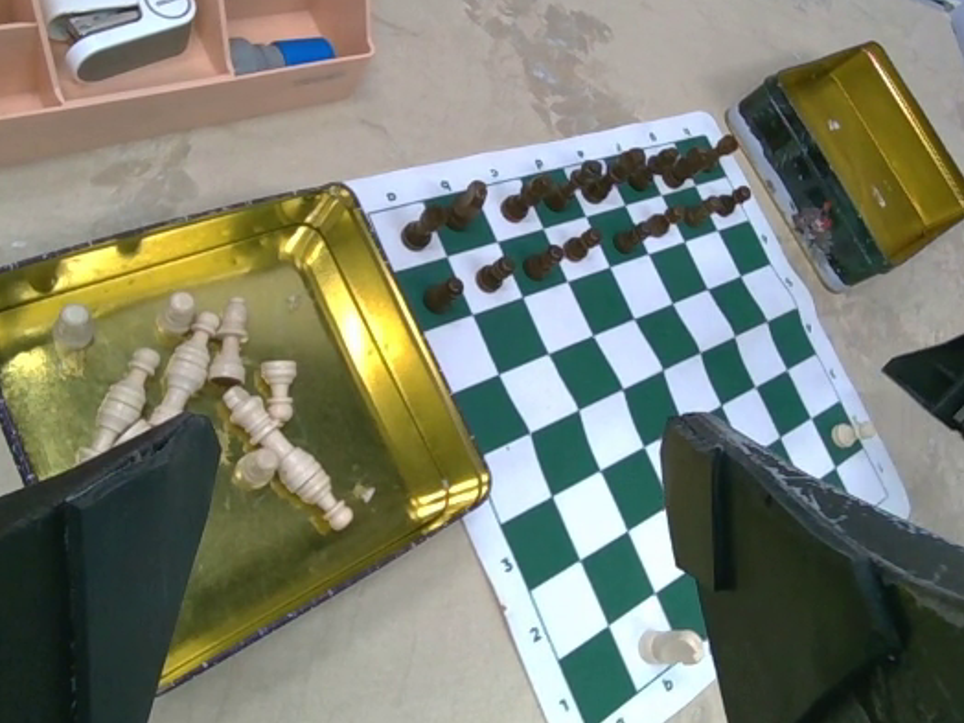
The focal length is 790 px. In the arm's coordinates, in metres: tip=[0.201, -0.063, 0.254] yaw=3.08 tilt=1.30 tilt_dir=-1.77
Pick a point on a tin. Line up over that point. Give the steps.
Tin: pixel (30, 394)
Where the gripper would land: (219, 564)
Error right in the image ≈ -0.088 m
Error up in the image ≈ 0.063 m
Image right, in the arm's axes = (cos(yaw), sin(yaw)) = (cos(3.08), sin(3.08)) = (-0.998, 0.062)
Image up, in the arm's axes = (-sin(yaw), cos(yaw)) = (-0.062, -0.998)
Move = error right × image right + error up × image up = -0.088 × (-0.998, 0.062) + 0.063 × (-0.062, -0.998) = (0.084, -0.068) m
Goal = tip + move = (0.201, -0.063) + (0.084, -0.068) = (0.285, -0.131) m
Distance to move = √(0.084² + (-0.068)²) = 0.108 m
Already lined up (within 0.02 m)? 0.108 ≥ 0.02, so no
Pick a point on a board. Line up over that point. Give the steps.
Board: pixel (585, 332)
Where the gripper would land: (219, 564)
Error right in the image ≈ 0.195 m
Error up in the image ≈ 0.147 m
Image right, in the arm's axes = (cos(yaw), sin(yaw)) = (cos(3.08), sin(3.08)) = (-0.998, 0.062)
Image up, in the arm's axes = (-sin(yaw), cos(yaw)) = (-0.062, -0.998)
Move = error right × image right + error up × image up = 0.195 × (-0.998, 0.062) + 0.147 × (-0.062, -0.998) = (-0.204, -0.135) m
Goal = tip + move = (0.201, -0.063) + (-0.204, -0.135) = (-0.003, -0.198) m
Distance to move = √((-0.204)² + (-0.135)²) = 0.245 m
Already lined up (within 0.02 m)? 0.245 ≥ 0.02, so no
